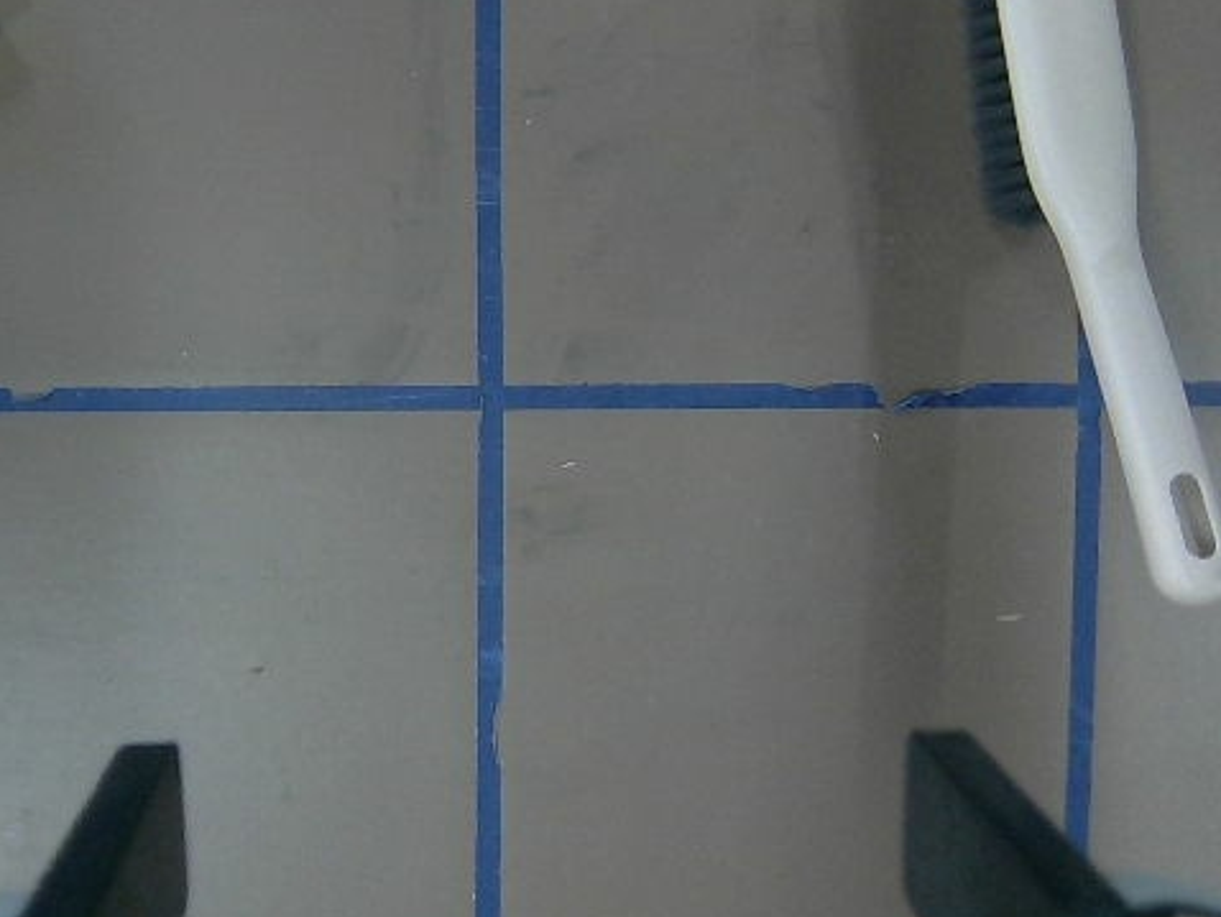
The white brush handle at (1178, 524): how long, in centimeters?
Approx. 11.9 centimeters
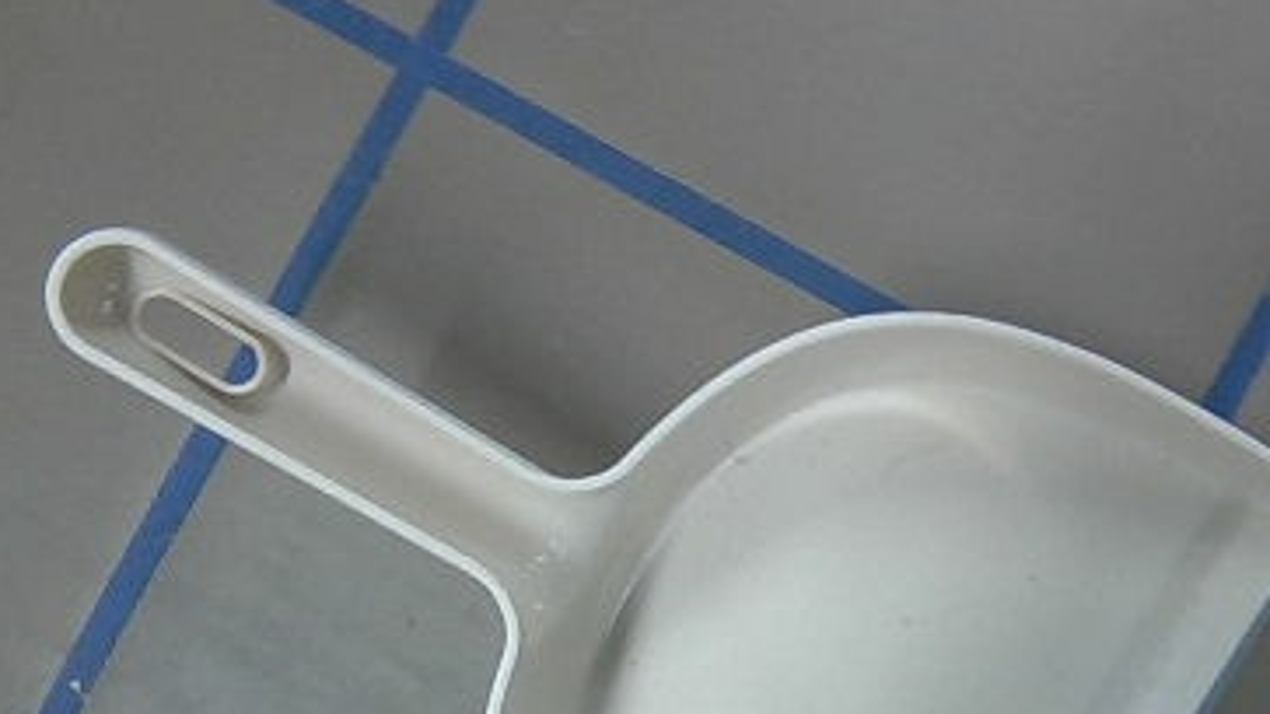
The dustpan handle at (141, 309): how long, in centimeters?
Approx. 15.8 centimeters
